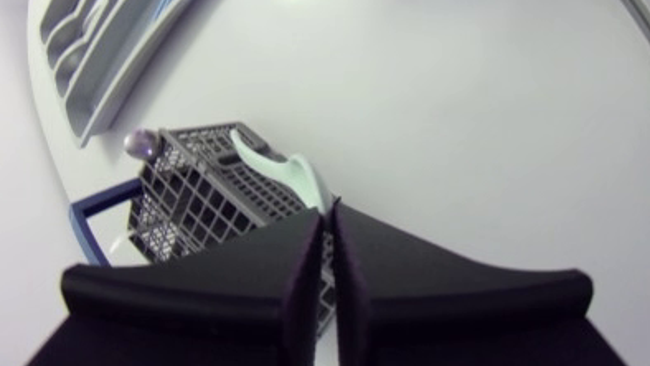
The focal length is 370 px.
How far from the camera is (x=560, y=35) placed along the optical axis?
0.26 meters

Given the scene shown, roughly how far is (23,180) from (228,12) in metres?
0.58

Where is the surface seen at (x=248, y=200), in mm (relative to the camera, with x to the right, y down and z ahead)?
(-61, 15, 295)

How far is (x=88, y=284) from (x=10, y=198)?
30.33 inches

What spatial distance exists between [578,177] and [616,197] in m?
0.05

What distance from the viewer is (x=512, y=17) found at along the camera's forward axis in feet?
0.90

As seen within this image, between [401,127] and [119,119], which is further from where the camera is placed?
[119,119]

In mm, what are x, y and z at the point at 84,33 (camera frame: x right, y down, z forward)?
(-417, -237, 509)

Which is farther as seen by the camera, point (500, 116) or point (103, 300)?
point (500, 116)

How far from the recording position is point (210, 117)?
432 mm

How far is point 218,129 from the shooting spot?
0.37m

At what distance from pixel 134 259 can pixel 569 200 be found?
627 millimetres

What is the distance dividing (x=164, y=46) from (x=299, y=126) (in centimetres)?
23.0

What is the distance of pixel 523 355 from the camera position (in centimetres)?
3.9

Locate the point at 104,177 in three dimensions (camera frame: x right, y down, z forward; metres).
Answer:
(-0.374, 0.004, 0.562)

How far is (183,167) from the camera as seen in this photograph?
308 millimetres

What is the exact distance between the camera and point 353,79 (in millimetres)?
349

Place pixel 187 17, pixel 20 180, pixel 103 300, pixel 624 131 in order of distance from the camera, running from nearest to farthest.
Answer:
1. pixel 103 300
2. pixel 624 131
3. pixel 187 17
4. pixel 20 180

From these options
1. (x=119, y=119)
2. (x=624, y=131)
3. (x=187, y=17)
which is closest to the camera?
(x=624, y=131)

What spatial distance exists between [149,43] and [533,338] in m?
0.47

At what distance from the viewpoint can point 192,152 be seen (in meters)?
0.30

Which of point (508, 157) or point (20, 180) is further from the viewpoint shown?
point (20, 180)

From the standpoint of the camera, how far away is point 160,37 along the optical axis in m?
0.42
